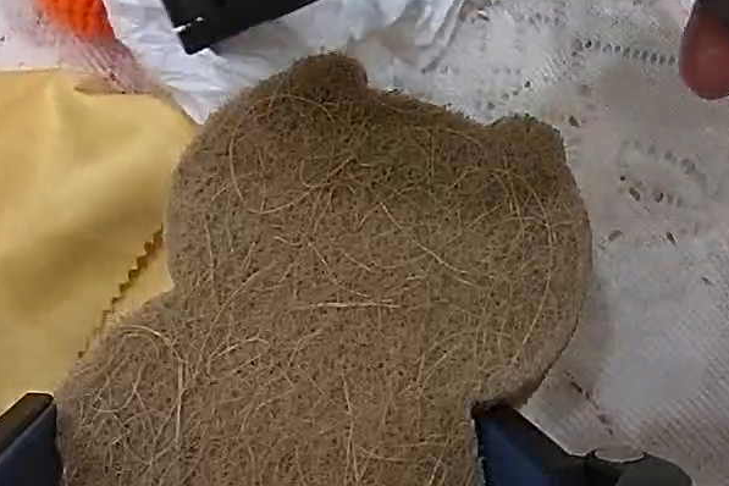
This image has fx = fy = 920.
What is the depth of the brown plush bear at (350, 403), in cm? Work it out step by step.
Physical size ~ 5.4 cm
Endpoints: (133, 315), (476, 455)
Apparent size = sqrt((476 - 133)**2 + (455 - 315)**2) = 370 px
Distance from the camera = focal length * physical size / apparent size = 920 * 5.4 / 370 = 13.4 cm
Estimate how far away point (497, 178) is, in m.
0.137
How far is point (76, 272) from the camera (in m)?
0.209
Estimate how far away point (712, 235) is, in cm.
22.2
